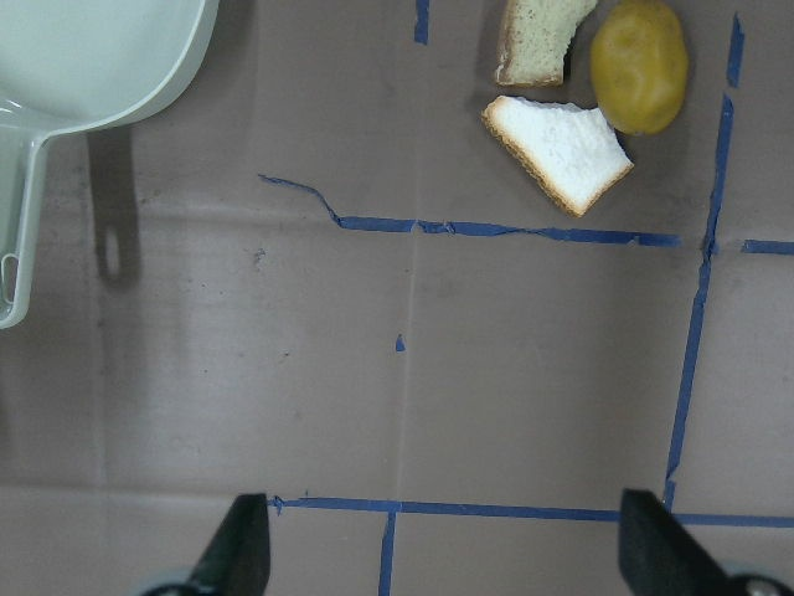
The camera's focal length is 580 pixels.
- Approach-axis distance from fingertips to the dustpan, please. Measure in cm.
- 29.0 centimeters
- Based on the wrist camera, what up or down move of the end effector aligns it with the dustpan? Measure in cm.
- Up 20.0 centimeters
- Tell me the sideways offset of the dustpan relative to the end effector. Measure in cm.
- Left 24.5 centimeters
